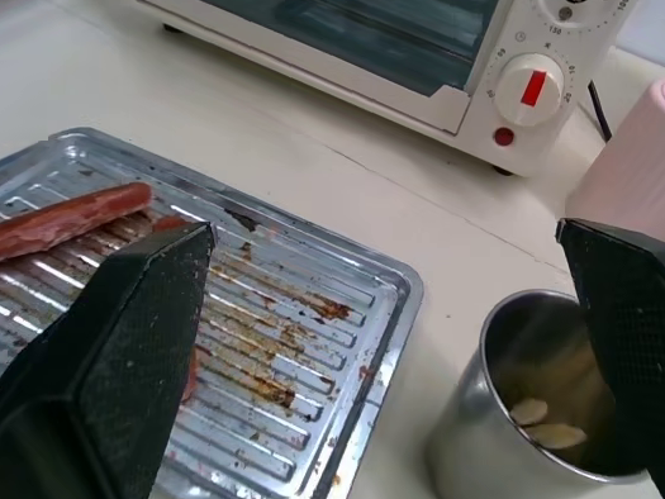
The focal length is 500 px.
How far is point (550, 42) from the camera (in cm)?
29.1
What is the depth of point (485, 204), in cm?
34.6
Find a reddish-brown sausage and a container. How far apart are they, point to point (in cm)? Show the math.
Reddish-brown sausage: pixel (36, 232), depth ≈ 22.9 cm
Container: pixel (519, 347), depth ≈ 19.7 cm
Difference in the image plane ≈ 21.8 cm
Depth difference = 22.9 − 19.7 = 3.2 cm
Total distance = √(difference in the image plane² + depth difference²) = √(21.8² + 3.2²) = 22.0 cm
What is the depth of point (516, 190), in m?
0.365
